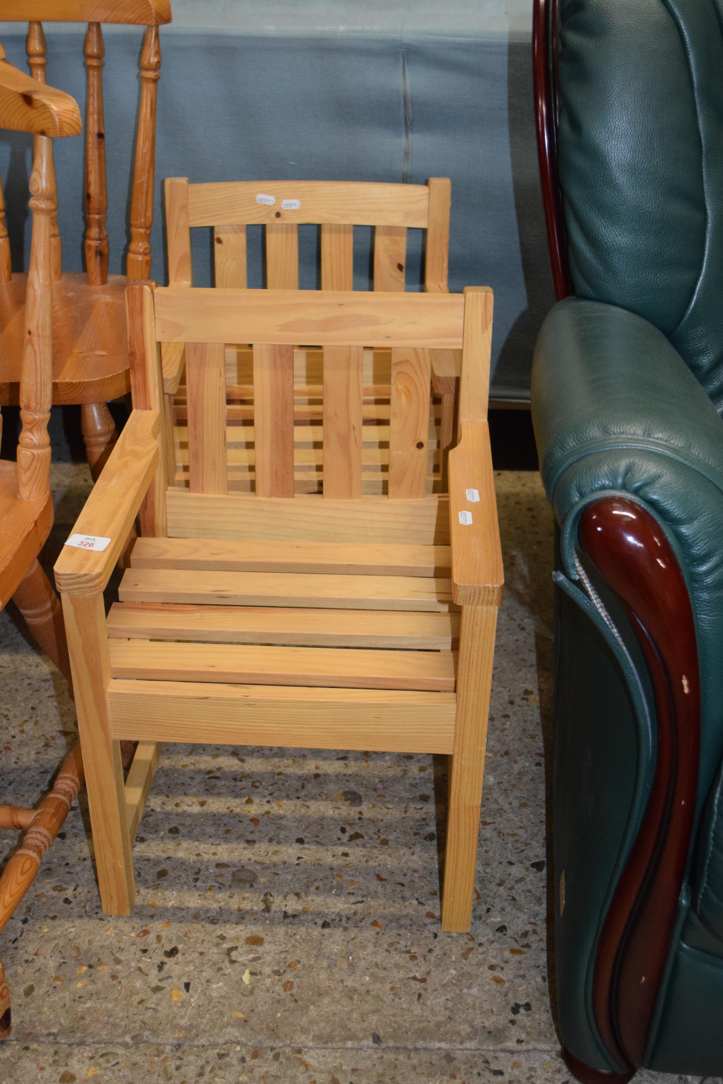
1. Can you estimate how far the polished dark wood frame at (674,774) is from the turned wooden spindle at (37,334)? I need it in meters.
0.72
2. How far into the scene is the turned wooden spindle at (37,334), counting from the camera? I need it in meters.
1.42
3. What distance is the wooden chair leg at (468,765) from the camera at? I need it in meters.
1.44
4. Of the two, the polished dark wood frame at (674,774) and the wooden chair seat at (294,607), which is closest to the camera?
polished dark wood frame
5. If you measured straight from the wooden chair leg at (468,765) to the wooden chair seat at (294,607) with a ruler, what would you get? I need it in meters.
0.25
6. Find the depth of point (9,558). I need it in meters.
1.40
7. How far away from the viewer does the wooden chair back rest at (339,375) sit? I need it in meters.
1.54
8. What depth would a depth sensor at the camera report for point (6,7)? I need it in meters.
1.81
